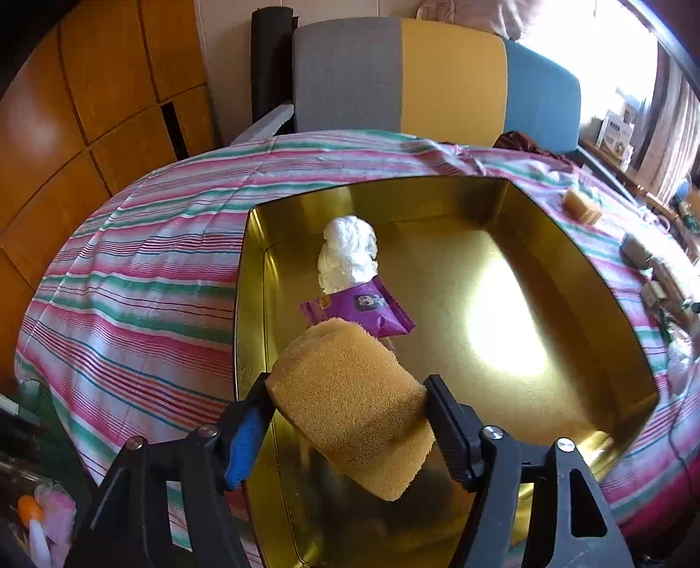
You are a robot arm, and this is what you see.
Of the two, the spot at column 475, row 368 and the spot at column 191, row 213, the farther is the spot at column 191, row 213.
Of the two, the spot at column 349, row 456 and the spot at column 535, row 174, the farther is the spot at column 535, row 174.
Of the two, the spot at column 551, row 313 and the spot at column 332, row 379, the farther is the spot at column 551, row 313.
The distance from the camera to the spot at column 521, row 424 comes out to 146 millimeters.
